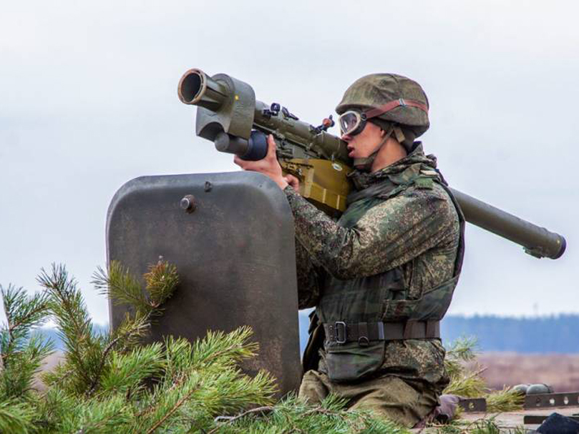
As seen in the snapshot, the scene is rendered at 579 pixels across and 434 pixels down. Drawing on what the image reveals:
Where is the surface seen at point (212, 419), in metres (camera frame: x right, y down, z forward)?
(-0.22, 0.59, 6.42)

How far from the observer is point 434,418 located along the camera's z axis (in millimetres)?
10547

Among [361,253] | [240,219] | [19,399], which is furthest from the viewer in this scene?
[361,253]

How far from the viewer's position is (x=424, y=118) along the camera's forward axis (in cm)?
1125

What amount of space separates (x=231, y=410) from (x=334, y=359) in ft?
12.3

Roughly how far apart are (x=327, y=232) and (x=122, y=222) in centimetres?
114

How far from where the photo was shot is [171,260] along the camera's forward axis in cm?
852

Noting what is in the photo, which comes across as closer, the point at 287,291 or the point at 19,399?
the point at 19,399

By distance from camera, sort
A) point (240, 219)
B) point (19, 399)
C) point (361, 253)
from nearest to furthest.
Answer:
point (19, 399), point (240, 219), point (361, 253)

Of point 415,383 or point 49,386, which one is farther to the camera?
point 415,383

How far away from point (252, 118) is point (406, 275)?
1.57 meters

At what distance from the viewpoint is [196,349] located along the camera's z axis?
6680mm

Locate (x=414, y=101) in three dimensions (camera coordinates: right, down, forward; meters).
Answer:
(0.63, -0.59, 11.23)

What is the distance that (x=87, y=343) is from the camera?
6.63 meters

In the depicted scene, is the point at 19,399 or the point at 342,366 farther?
the point at 342,366

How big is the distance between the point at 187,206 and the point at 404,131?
116 inches

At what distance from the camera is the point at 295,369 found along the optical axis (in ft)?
27.2

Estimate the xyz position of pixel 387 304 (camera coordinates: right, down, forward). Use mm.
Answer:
(452, 406, 10242)

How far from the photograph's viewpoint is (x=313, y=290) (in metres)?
11.0

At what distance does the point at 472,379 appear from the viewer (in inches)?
536

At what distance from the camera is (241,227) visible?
815 cm

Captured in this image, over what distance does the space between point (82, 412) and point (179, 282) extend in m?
2.74

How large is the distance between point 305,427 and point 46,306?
0.88 meters
